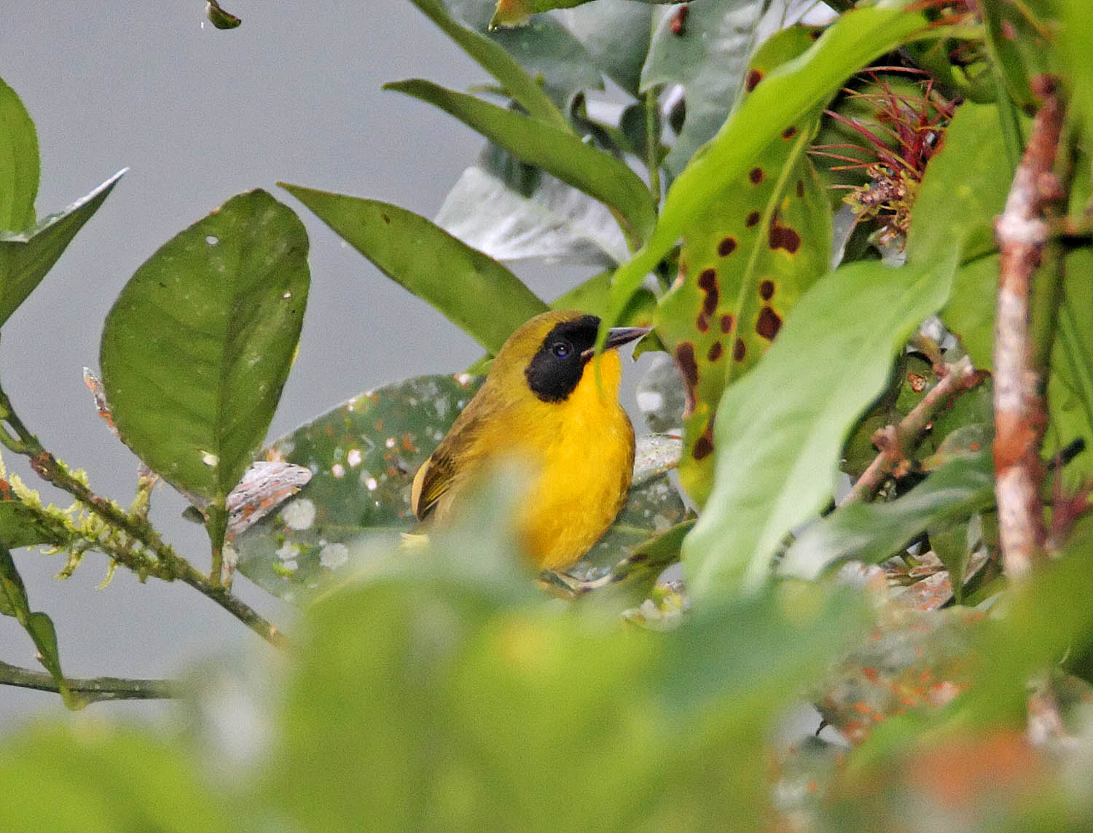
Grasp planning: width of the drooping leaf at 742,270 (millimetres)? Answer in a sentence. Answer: The width across the drooping leaf at 742,270 works out to 31mm.
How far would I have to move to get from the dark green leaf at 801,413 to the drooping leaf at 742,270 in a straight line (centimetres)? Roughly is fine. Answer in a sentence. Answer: The real-world distance between the dark green leaf at 801,413 and the drooping leaf at 742,270 is approximately 11cm.
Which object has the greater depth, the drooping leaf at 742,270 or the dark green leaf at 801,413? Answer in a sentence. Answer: Measured from the camera, the farther of the drooping leaf at 742,270 and the dark green leaf at 801,413 is the drooping leaf.
